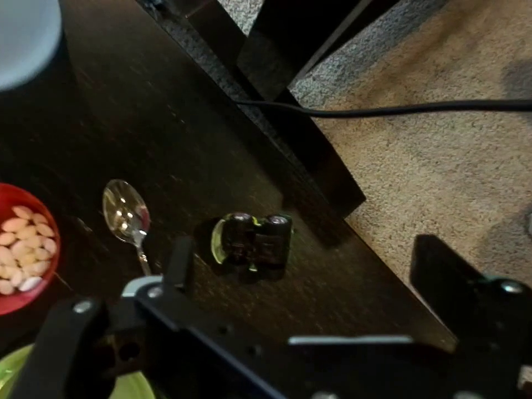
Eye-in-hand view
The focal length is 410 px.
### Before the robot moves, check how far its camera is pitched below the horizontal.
74 deg

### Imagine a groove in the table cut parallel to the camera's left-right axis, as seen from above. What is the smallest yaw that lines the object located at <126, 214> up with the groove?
63 deg

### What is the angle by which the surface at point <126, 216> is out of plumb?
80 deg

